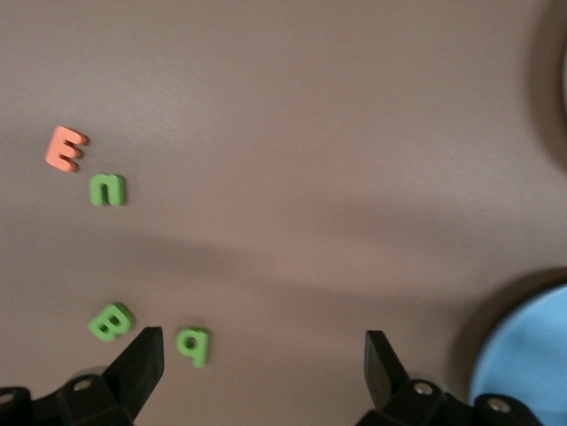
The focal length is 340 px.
Input: In this picture, the letters is left of the gripper or right? Reply in plain English.
Output: To reach the letters, the hand has to go left.
Input: Determine if the end effector, advanced 5 centimetres along its pointing direction, would still be short of the letters.
Output: yes
Input: Determine, in the wrist camera frame, whether the TCP must shift up or down to point straight at the letters. Reply in plain English.
Output: In the wrist camera image, pointing straight at the letters requires the gripper to move up.
